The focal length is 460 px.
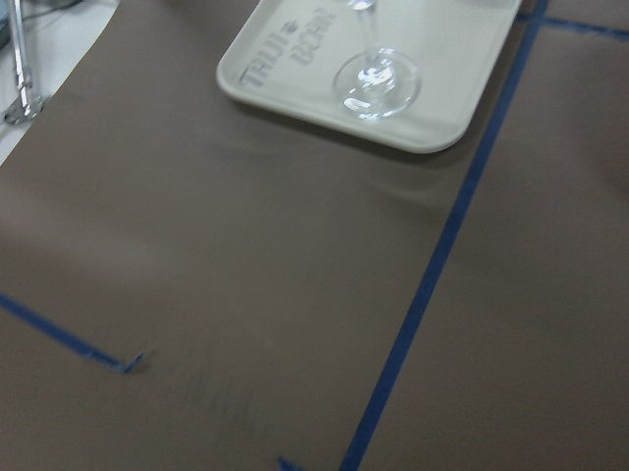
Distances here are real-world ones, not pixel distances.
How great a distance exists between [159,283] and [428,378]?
0.206 m

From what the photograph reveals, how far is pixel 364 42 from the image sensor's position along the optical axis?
1.300ft

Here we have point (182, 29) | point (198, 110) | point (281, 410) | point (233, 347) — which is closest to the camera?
point (281, 410)

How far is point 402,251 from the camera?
317mm

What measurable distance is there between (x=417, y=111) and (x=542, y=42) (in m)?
0.115

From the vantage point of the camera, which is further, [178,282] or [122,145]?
[122,145]

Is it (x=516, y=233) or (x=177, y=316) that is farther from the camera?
(x=177, y=316)

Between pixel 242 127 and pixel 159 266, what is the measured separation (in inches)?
5.33

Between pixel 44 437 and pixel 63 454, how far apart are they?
2.1 cm

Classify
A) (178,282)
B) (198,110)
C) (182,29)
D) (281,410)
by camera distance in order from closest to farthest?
(281,410) → (178,282) → (198,110) → (182,29)

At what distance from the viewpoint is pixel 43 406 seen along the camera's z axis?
1.072ft

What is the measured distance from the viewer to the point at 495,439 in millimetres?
263

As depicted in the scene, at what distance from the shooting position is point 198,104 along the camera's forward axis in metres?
0.410

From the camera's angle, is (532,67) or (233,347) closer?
(233,347)

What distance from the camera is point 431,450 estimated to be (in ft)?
0.876

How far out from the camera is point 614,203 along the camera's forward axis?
0.300 metres

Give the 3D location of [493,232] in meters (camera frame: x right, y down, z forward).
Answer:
(0.121, -0.004, 0.310)

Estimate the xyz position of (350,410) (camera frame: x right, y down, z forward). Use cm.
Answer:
(2.2, 10.8, 28.5)

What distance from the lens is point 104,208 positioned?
386mm

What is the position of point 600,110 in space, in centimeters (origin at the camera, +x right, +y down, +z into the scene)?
(20.5, -9.2, 32.8)

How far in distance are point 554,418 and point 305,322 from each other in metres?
0.160

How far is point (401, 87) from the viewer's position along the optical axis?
0.366 meters

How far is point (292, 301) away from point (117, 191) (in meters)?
0.188
